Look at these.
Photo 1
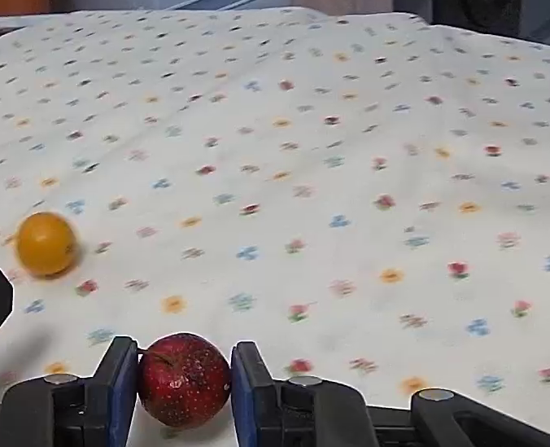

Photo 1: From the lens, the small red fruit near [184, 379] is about 13.0 cm away.
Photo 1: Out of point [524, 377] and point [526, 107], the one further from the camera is point [526, 107].
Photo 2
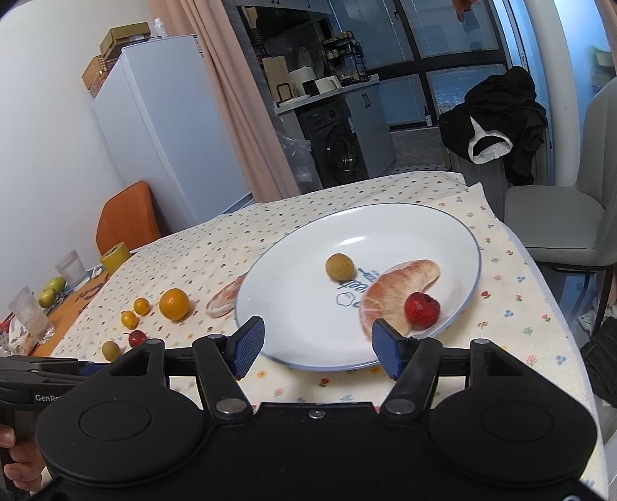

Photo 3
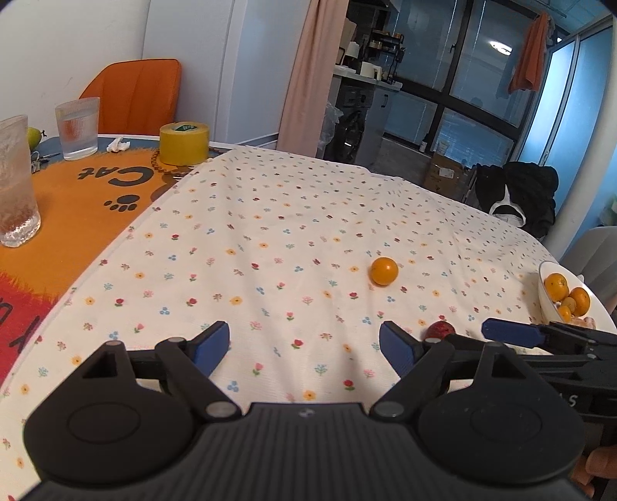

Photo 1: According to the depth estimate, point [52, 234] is 22.5 cm from the camera.
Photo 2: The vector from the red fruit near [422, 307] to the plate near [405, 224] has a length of 12.4 cm.
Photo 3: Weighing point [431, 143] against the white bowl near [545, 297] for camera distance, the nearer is the white bowl near [545, 297].
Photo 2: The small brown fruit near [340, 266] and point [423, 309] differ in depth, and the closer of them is point [423, 309].
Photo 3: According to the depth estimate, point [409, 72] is 222.7 cm from the camera.
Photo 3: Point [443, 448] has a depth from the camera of 4.3 cm.
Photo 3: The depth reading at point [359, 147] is 204.7 cm.
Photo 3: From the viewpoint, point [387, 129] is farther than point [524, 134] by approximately 77.3 cm.
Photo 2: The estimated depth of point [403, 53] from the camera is 208.5 cm.
